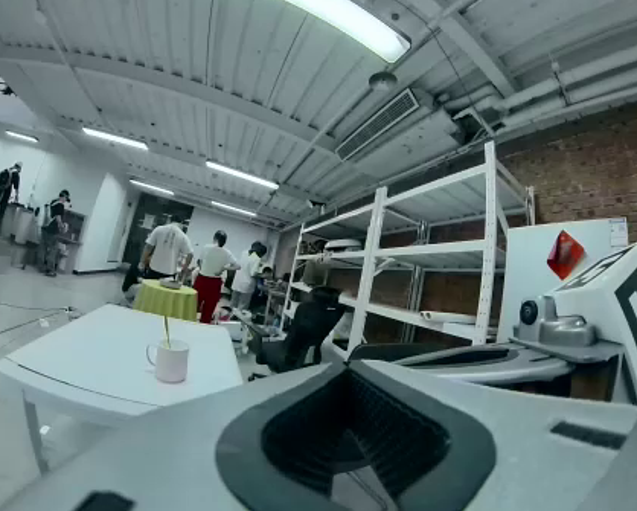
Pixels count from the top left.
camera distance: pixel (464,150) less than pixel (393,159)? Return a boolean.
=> True
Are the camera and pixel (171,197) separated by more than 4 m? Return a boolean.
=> True
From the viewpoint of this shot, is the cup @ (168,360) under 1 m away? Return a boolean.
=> True
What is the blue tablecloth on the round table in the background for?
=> The tablecloth is yellow-green, not blue; it covers the table.
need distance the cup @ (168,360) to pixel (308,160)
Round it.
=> 3.5 m
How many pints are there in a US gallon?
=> There are eight pints in a US gallon.
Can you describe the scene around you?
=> I'm in a large indoor workspace with a ribbed metal ceiling, strip lights and a brick wall. A pale mug stands on a white table nearby, with tall white shelving and a black office chair beyond it. Several people are standing in the background, some near a round table with a yellow-green cover.
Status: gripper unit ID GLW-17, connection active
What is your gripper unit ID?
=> GLW-17
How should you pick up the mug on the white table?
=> Grip it gently and keep it upright.
